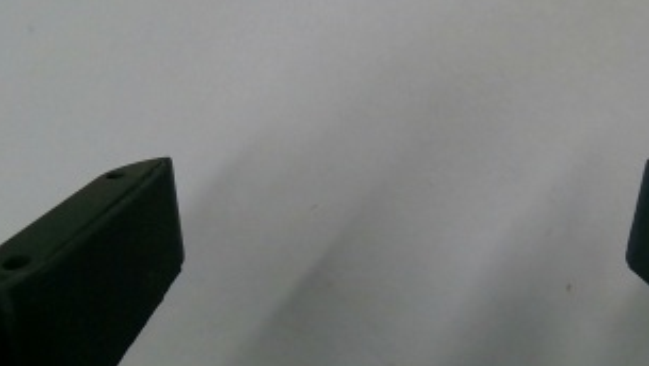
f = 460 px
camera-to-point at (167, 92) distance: 15.9 cm
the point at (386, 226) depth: 12.9 cm
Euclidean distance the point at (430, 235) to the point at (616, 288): 4.9 cm
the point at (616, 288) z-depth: 11.2 cm
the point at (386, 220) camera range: 13.0 cm
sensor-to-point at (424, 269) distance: 12.3 cm
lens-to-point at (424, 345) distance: 11.6 cm
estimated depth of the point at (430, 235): 12.6 cm
